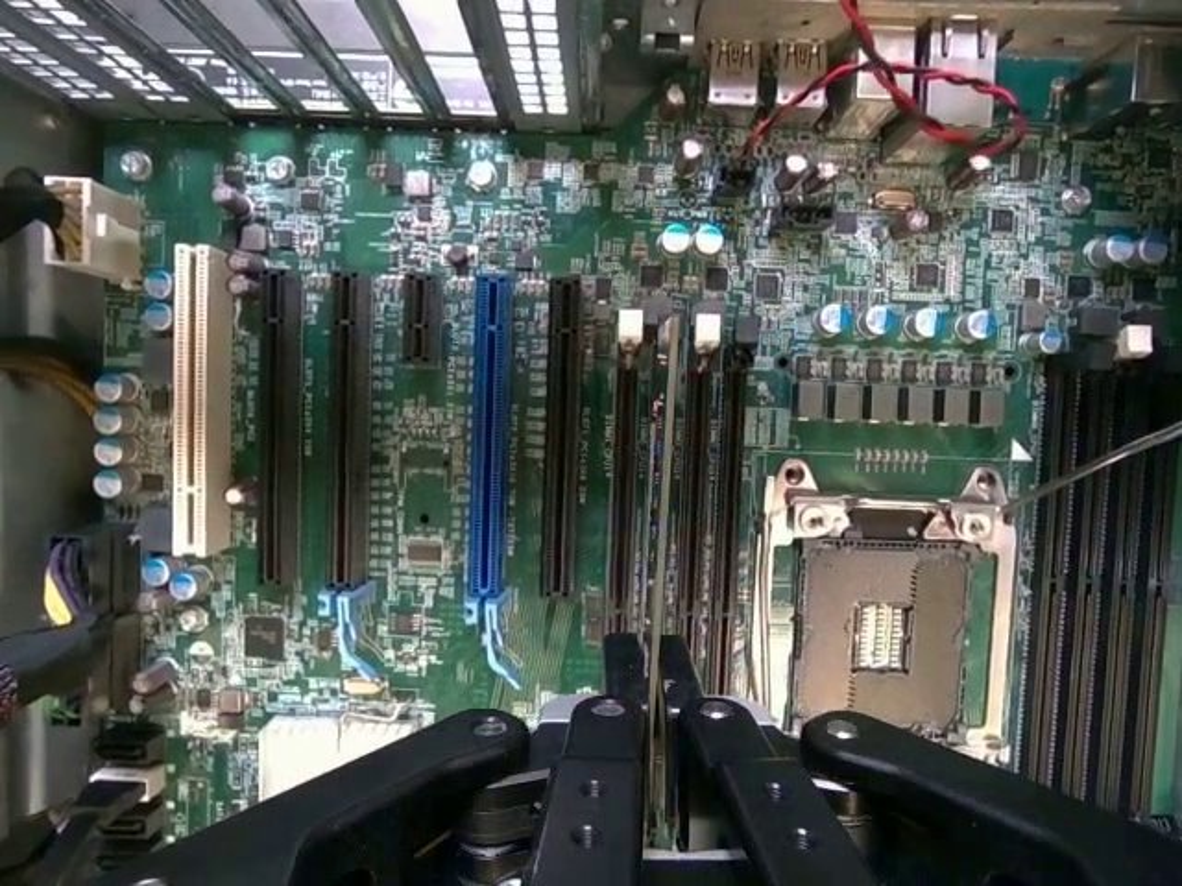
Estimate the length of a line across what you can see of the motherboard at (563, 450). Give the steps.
Real size ≈ 27.7 cm
Opposite edges: (96, 483), (1052, 416)
Apparent size = √((1052 - 96)² + (483 - 416)²) = 958 px
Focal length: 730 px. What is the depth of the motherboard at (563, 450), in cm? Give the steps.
Distance = focal length × real size / apparent size = 730 × 27.7 / 958 = 21.1 cm
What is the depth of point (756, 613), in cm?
21.3
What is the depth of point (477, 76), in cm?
17.8
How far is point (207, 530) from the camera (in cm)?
20.2
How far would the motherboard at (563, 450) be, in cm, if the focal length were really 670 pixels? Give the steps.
Distance = focal length × real size / apparent size = 670 × 27.7 / 958 = 19.4 cm
